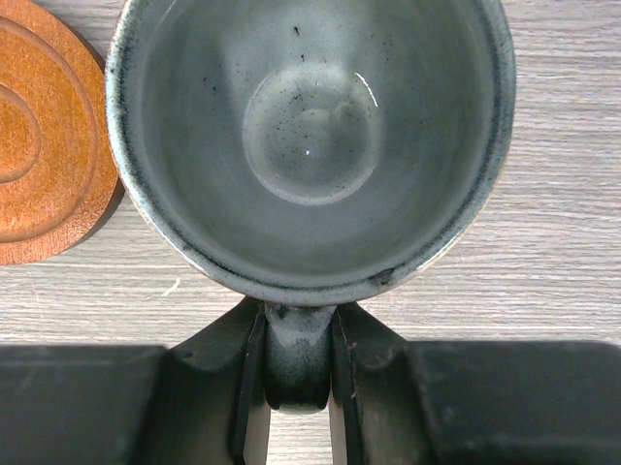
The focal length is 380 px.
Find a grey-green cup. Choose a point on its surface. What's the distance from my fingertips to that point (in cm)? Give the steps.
Where the fingertips would meet: pixel (299, 282), depth ≈ 14.9 cm
Grey-green cup: pixel (311, 145), depth ≈ 11.7 cm
Forward = object depth - fingertip depth = 11.7 - 14.9 = -3.2 cm
Right of the fingertips ≈ 0.4 cm
Down from the fingertips ≈ -4.6 cm
Distance = √(forward² + right² + down²) = √((-3.2)² + 0.4² + (-4.6)²) = 5.6 cm
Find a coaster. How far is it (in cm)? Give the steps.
Position in the image: (59, 179)
Opposite edges: (58, 20), (58, 252)
Apparent size = 252 - 20 = 232 px
True size ≈ 9.2 cm
Depth = focal length × true size / apparent size = 380 × 9.2 / 232 = 15.1 cm
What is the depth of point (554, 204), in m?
0.175
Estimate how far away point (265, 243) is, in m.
0.099
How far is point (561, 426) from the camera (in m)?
0.030
